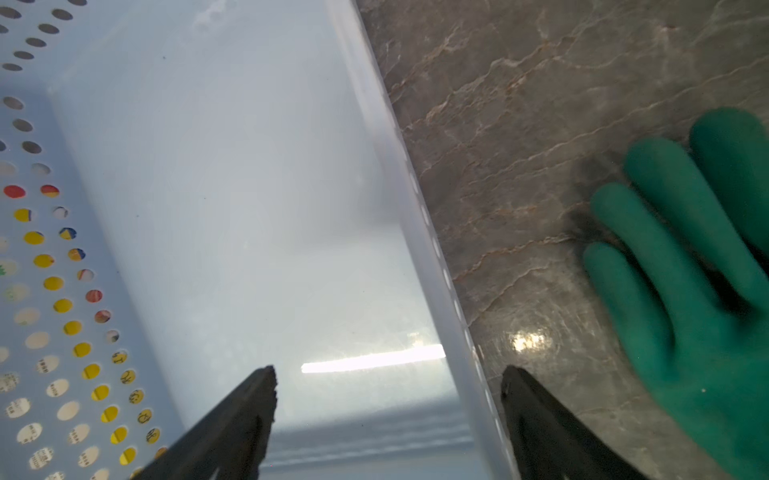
The end effector reaches the green glove seen at x=687, y=258 with its fingertips after moving 0.12 meters to the right, 0.03 meters up and 0.03 meters forward.
